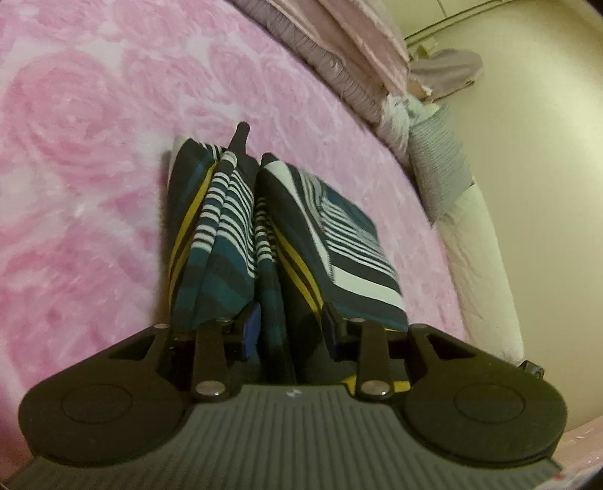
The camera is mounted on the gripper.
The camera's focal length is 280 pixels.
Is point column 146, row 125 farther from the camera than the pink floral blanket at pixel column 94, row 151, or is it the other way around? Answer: Point column 146, row 125.
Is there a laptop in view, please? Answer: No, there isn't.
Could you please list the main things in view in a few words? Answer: Striped cloth, pink floral bedding, pillows, folded fabrics, wall, black gripper
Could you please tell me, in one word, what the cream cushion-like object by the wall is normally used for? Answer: Resting
